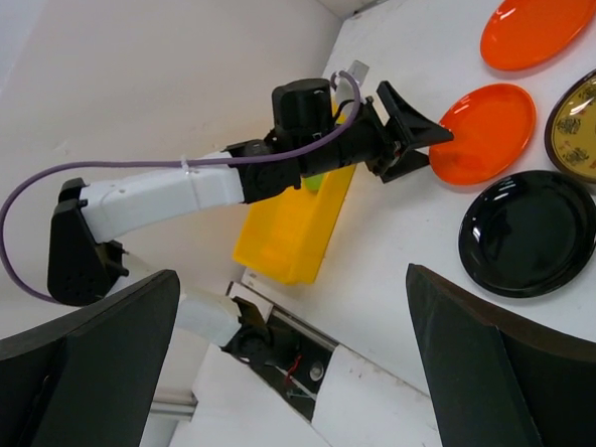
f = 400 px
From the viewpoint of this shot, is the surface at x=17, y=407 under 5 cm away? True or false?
false

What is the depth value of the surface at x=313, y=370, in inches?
Looks like 25.0 in.

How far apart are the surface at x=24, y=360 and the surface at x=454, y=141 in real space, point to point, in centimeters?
They're about 58.7 cm apart.

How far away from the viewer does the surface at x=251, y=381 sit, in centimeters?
75.6 cm or so.

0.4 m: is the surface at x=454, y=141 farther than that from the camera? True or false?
true

